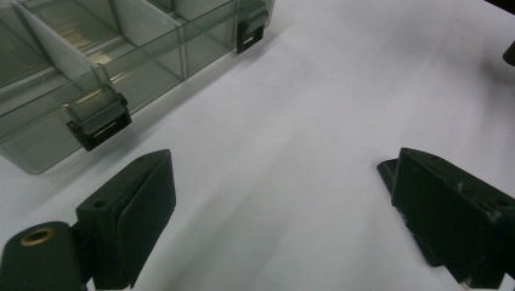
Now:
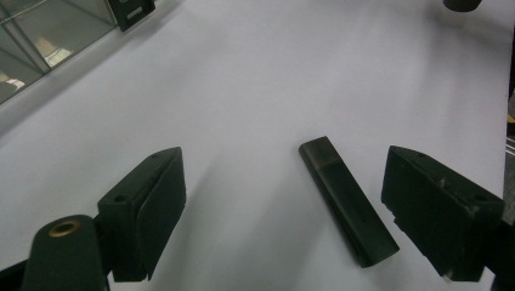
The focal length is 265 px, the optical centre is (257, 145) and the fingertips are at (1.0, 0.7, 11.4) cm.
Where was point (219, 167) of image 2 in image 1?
[307, 175]
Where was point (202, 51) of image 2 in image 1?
[296, 76]
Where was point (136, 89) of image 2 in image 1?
[248, 100]
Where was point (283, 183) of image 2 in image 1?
[365, 191]
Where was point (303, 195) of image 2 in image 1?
[379, 204]
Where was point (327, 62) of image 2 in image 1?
[397, 98]
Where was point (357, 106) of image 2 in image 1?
[423, 137]
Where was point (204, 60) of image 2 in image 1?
[298, 83]
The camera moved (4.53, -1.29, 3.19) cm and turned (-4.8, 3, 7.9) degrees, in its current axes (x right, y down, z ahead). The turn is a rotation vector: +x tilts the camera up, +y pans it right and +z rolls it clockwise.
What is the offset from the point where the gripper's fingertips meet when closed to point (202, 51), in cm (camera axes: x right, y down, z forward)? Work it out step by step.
Same point in image 1: (296, 76)
Lens distortion: small
With the camera's turn undone = (296, 76) rotated by (4.8, -3, -7.9) degrees = (271, 48)
Disparity in x = 271 - 202 = 69 px
Pixels from centre = 271 - 257 = 14 px
Depth = (focal length * move right - pixels from centre * move ahead) / disparity = (265 * 4.53 - 14 * 3.19) / 69 = (1200.45 - 44.66) / 69 = 1155.79 / 69 = 16.8 cm
Right of the camera = (x - centre x) * depth / focal length = (202 - 257) * 16.8 / 265 = -3.5 cm
Down from the camera = (y - centre y) * depth / focal length = (51 - 145) * 16.8 / 265 = -6.0 cm
From the fingertips = (right, down, depth) - fingertips = (-3.5, -6.0, 16.8) - (1.0, 0.7, 11.4) = (-4.5, -6.7, 5.4) cm
If I closed now, would that point be between the fingertips? no
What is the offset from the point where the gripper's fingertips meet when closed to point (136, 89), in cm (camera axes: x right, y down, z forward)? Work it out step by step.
Same point in image 1: (248, 100)
Lens distortion: small
With the camera's turn undone = (248, 100) rotated by (4.8, -3, -7.9) degrees = (226, 79)
Disparity in x = 226 - 136 = 90 px
Pixels from centre = 226 - 257 = -31 px
Depth = (focal length * move right - pixels from centre * move ahead) / disparity = (265 * 4.53 - (-31) * 3.19) / 90 = (1200.45 - (-98.89)) / 90 = 1299.34 / 90 = 14.4 cm
Right of the camera = (x - centre x) * depth / focal length = (136 - 257) * 14.4 / 265 = -6.6 cm
Down from the camera = (y - centre y) * depth / focal length = (89 - 145) * 14.4 / 265 = -3.0 cm
From the fingertips = (right, down, depth) - fingertips = (-6.6, -3.0, 14.4) - (1.0, 0.7, 11.4) = (-7.6, -3.7, 3.0) cm
If I closed now, would that point be between the fingertips? no
